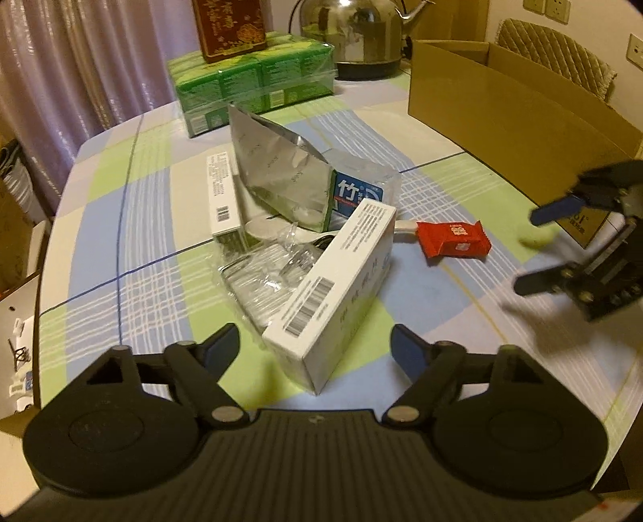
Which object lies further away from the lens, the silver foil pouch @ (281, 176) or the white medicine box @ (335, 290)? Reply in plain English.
Of the silver foil pouch @ (281, 176) and the white medicine box @ (335, 290), the one with the larger depth is the silver foil pouch.
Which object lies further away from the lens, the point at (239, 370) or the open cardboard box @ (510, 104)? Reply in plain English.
Of the point at (239, 370) and the open cardboard box @ (510, 104), the one with the larger depth is the open cardboard box @ (510, 104).
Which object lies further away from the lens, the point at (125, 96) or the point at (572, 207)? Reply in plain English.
Of the point at (125, 96) and the point at (572, 207), the one with the larger depth is the point at (125, 96).
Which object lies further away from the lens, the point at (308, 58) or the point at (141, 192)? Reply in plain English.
Of the point at (308, 58) and the point at (141, 192), the one with the larger depth is the point at (308, 58).
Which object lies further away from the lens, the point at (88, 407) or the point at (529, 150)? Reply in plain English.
Of the point at (88, 407) and the point at (529, 150), the one with the larger depth is the point at (529, 150).
